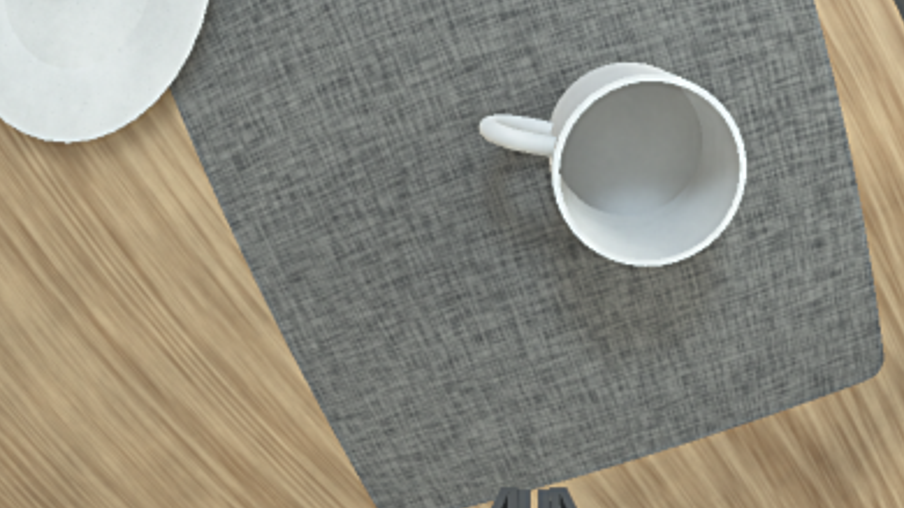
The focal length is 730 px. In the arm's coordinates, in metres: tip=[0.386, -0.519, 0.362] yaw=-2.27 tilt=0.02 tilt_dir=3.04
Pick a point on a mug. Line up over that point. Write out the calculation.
Mug: pixel (636, 161)
Spot straight below the gripper: (528, 150)
Offset right in the picture ~ 0.061 m
Offset up in the picture ~ -0.005 m
Picture right, in the arm's axes = (cos(yaw), sin(yaw)) = (cos(-2.27), sin(-2.27)) = (-0.644, -0.765)
Picture up, in the arm's axes = (-sin(yaw), cos(yaw)) = (0.765, -0.644)
Move = offset right * picture right + offset up * picture up = 0.061 * (-0.644, -0.765) + (-0.005) * (0.765, -0.644) = (-0.043, -0.043) m
Goal = tip + move = (0.386, -0.519) + (-0.043, -0.043) = (0.343, -0.562) m
Length of the move = sqrt((-0.043)**2 + (-0.043)**2) = 0.061 m
Lined up already (within 0.02 m)? 0.061 >= 0.02, so no
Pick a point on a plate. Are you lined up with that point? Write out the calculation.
Plate: pixel (98, 15)
Spot straight below the gripper: (528, 150)
Offset right in the picture ~ -0.259 m
Offset up in the picture ~ 0.097 m
Picture right, in the arm's axes = (cos(yaw), sin(yaw)) = (cos(-2.27), sin(-2.27)) = (-0.644, -0.765)
Picture up, in the arm's axes = (-sin(yaw), cos(yaw)) = (0.765, -0.644)
Move = offset right * picture right + offset up * picture up = -0.259 * (-0.644, -0.765) + 0.097 * (0.765, -0.644) = (0.241, 0.136) m
Goal = tip + move = (0.386, -0.519) + (0.241, 0.136) = (0.627, -0.383) m
Length of the move = sqrt(0.241**2 + 0.136**2) = 0.277 m
Lined up (within 0.02 m)? 0.277 >= 0.02, so no
